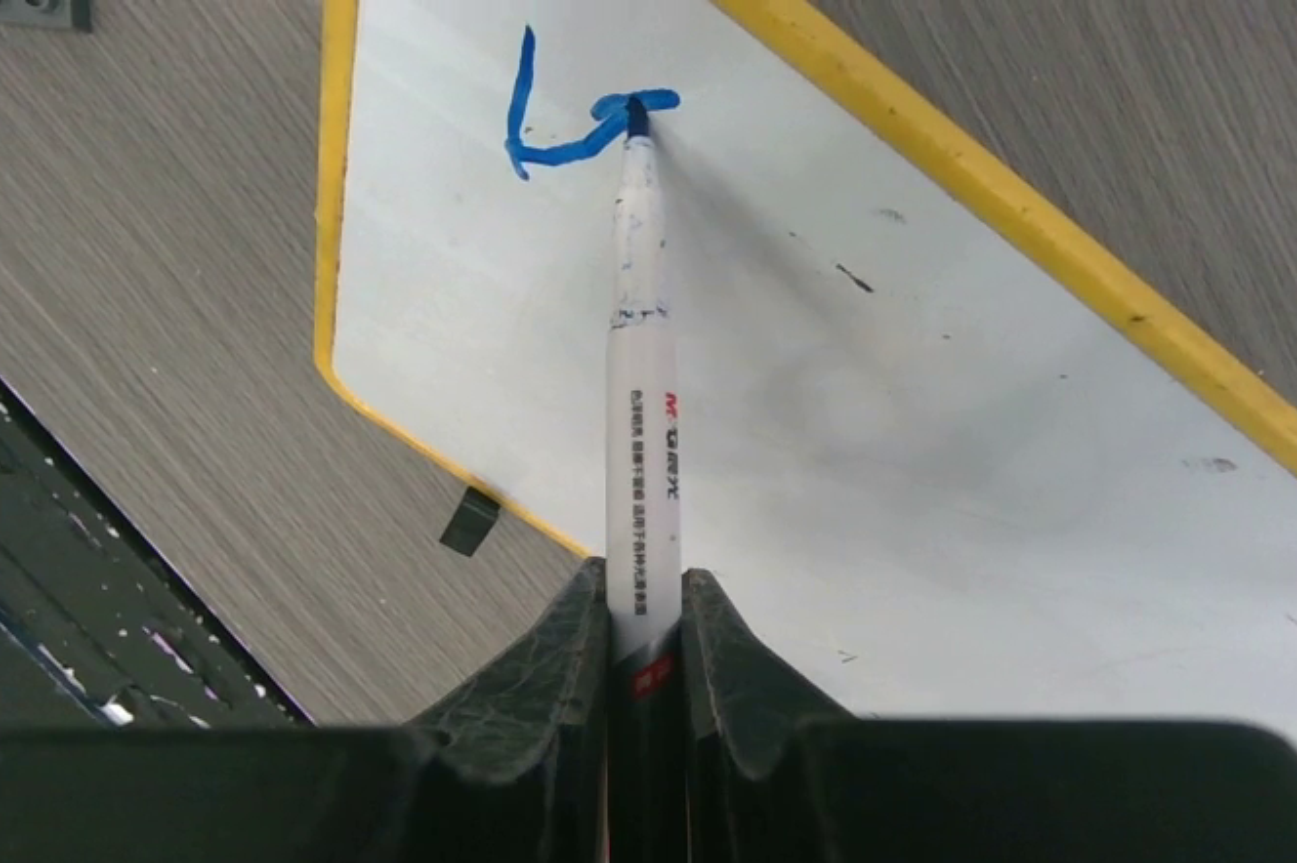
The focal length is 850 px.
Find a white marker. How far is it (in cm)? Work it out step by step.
Pixel: (641, 430)
Edges: (643, 108), (643, 649)
Span in pixels = 649 - 108 = 541 px
Actual span ≈ 7.8 cm
Depth = focal length × actual span / span in pixels = 850 × 7.8 / 541 = 12.3 cm
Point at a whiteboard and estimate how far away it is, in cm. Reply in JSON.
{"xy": [999, 532], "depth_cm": 17.0}
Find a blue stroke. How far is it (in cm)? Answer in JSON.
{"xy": [659, 98], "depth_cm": 12.1}
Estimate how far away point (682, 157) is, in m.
0.128
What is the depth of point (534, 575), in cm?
32.3
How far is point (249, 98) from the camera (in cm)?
27.2
